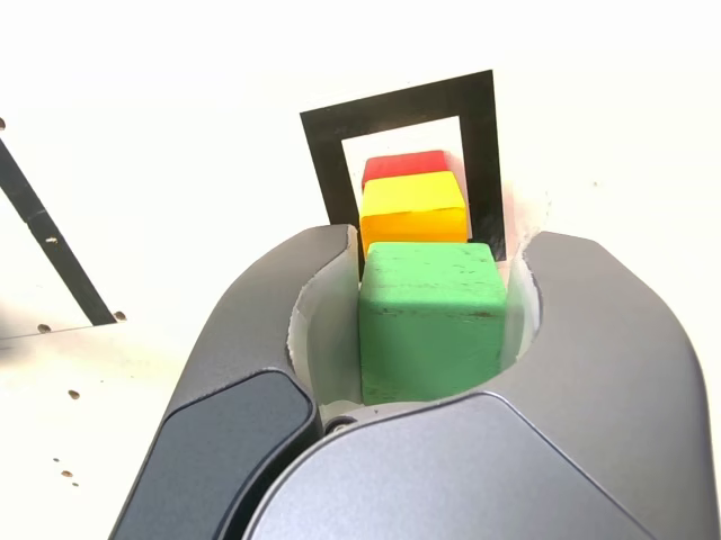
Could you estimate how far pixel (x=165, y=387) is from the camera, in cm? About 33.9 cm.
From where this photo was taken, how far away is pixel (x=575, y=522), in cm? About 4.7 cm.
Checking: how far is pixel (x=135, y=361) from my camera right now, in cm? About 32.7 cm.
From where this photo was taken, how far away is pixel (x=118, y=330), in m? About 0.312 m.
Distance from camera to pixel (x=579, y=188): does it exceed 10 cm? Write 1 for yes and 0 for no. 1
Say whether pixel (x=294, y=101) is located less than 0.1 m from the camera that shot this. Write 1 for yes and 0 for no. 0
